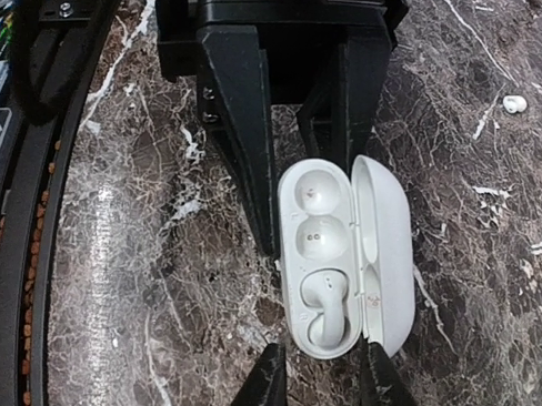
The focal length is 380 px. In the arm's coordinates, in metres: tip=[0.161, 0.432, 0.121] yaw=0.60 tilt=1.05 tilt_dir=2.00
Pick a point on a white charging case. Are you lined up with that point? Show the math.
White charging case: at (340, 225)
Spot straight below the gripper: (304, 364)
Offset right in the picture ≈ 0.007 m
Offset up in the picture ≈ 0.042 m
Picture right, in the arm's axes = (cos(yaw), sin(yaw)) = (cos(0.60), sin(0.60)) = (0.825, 0.565)
Picture up, in the arm's axes = (-sin(yaw), cos(yaw)) = (-0.565, 0.825)
Move = offset right · picture right + offset up · picture up = 0.007 · (0.825, 0.565) + 0.042 · (-0.565, 0.825) = (-0.018, 0.039) m
Target = tip + move = (0.161, 0.432) + (-0.018, 0.039) = (0.143, 0.471) m
Distance to move = √((-0.018)² + 0.039²) = 0.043 m
Lined up (within 0.02 m)? 0.043 ≥ 0.02, so no
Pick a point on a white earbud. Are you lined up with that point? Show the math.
White earbud: at (323, 290)
Spot straight below the gripper: (304, 364)
Offset right in the picture ≈ 0.004 m
Offset up in the picture ≈ 0.023 m
Picture right, in the arm's axes = (cos(yaw), sin(yaw)) = (cos(0.60), sin(0.60)) = (0.825, 0.565)
Picture up, in the arm's axes = (-sin(yaw), cos(yaw)) = (-0.565, 0.825)
Move = offset right · picture right + offset up · picture up = 0.004 · (0.825, 0.565) + 0.023 · (-0.565, 0.825) = (-0.010, 0.021) m
Target = tip + move = (0.161, 0.432) + (-0.010, 0.021) = (0.151, 0.453) m
Distance to move = √((-0.010)² + 0.021²) = 0.023 m
Lined up (within 0.02 m)? 0.023 ≥ 0.02, so no
